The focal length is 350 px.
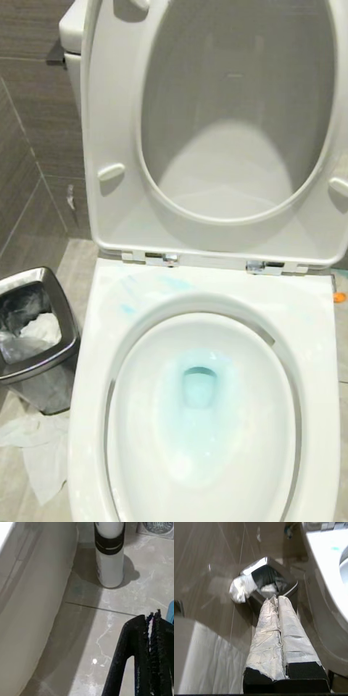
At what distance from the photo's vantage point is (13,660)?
2.092 feet

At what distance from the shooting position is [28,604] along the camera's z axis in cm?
62.7

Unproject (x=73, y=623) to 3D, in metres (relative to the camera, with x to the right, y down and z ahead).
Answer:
(-0.030, 0.034, 0.787)

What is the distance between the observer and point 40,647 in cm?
71.8

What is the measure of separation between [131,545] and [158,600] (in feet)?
0.55

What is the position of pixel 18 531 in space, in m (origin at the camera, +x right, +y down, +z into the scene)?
(-0.075, -0.085, 0.399)

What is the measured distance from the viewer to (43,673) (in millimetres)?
734

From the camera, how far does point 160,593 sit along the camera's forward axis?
31.38 inches

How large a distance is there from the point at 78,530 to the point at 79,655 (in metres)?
0.34

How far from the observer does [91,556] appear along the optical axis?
0.87 metres

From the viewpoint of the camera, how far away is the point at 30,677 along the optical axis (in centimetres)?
72.0

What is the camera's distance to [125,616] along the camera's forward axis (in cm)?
77.8

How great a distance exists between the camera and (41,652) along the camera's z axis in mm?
735

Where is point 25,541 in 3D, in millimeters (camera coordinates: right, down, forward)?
(-72, -79, 424)
